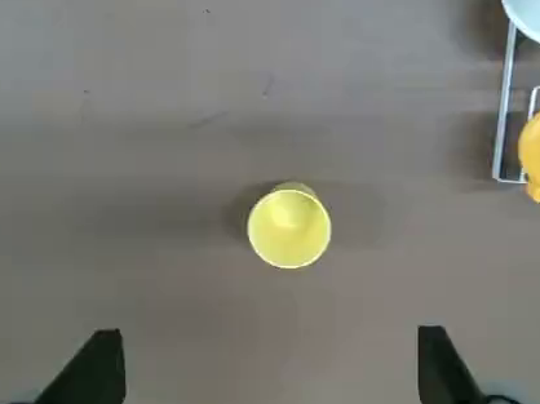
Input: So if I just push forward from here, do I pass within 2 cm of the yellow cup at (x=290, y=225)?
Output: no
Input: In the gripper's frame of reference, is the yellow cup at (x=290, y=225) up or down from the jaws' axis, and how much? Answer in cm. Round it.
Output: 5 cm down
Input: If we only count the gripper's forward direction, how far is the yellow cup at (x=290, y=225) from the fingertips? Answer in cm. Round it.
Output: roughly 32 cm
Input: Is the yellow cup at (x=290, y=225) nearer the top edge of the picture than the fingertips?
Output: yes
